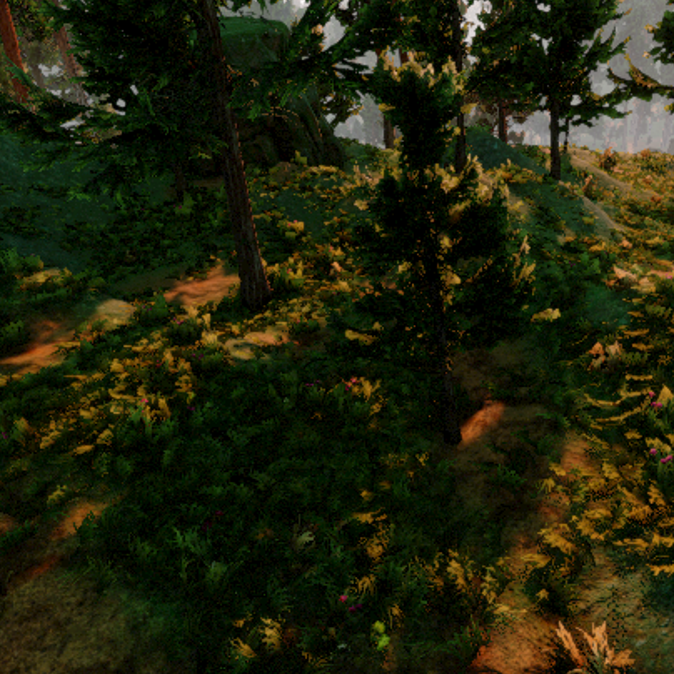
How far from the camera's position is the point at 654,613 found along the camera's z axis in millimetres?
3092

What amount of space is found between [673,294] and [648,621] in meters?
4.40

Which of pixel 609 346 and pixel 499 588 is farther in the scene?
pixel 609 346

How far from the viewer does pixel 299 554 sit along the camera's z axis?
14.5 ft

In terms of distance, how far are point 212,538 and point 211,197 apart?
34.5ft

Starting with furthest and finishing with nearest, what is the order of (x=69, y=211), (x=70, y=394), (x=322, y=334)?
(x=69, y=211) > (x=322, y=334) > (x=70, y=394)

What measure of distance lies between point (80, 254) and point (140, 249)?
112 centimetres

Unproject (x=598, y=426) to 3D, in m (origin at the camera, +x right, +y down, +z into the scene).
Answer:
(2.57, 0.88, 4.97)

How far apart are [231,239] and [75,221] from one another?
135 inches

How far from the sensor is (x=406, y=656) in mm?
3597

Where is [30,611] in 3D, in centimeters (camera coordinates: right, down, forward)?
(-209, 190, 412)

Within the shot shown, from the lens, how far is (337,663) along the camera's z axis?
12.0 ft

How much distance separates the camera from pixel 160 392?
6239 mm

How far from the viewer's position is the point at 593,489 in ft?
14.0

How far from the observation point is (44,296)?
7853mm

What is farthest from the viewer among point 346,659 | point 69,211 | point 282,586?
point 69,211

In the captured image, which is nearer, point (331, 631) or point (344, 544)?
point (331, 631)

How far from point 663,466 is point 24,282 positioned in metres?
8.26

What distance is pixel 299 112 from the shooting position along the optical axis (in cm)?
1566

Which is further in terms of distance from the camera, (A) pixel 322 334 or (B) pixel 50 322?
(A) pixel 322 334

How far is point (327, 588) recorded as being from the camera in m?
4.13

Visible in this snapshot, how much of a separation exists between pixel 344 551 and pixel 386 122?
30.1 metres

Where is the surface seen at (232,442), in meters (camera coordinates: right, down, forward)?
(-1.02, 1.07, 5.70)
